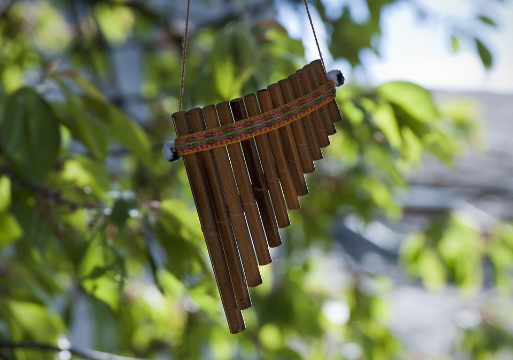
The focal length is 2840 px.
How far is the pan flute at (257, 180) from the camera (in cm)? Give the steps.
Edges: (180, 110), (240, 332)
True size ≈ 19.1 cm
Apparent size = √((240 − 180)² + (332 − 110)²) = 230 px
Distance = focal length × true size ÷ apparent size = 2840 × 19.1 ÷ 230 = 235.8 cm
